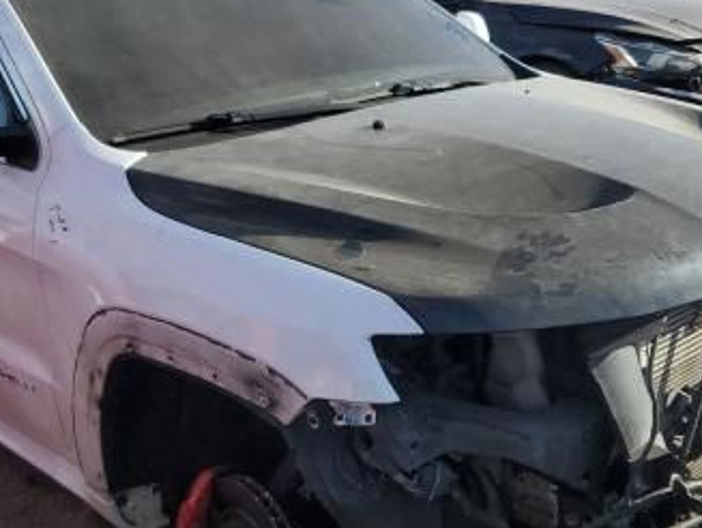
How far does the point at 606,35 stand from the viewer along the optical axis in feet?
24.9

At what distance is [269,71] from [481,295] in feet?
4.68

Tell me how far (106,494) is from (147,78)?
1.20 meters

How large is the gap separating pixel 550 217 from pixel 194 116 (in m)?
1.13

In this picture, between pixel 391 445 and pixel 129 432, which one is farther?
pixel 129 432

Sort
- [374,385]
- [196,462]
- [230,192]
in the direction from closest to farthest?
[374,385], [230,192], [196,462]

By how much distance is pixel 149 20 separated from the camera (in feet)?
10.9

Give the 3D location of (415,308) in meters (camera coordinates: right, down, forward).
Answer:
(0.13, 0.09, 2.18)

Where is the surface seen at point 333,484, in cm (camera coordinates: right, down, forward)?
(-4, 48, 237)

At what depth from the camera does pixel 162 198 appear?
105 inches

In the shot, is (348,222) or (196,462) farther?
(196,462)

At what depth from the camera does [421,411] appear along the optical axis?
7.57 feet

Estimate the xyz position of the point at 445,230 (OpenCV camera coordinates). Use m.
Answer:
(0.21, -0.07, 2.43)

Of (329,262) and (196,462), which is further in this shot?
(196,462)

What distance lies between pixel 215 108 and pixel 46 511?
158cm

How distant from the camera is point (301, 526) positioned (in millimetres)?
2738

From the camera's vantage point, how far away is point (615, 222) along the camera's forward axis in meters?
2.47

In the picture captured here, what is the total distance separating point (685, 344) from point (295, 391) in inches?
36.8

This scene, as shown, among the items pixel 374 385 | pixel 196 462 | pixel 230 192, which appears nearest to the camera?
pixel 374 385

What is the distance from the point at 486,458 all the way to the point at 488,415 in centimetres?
10

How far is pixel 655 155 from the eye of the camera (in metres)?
2.89

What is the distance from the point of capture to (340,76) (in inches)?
137

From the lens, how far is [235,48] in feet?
11.1
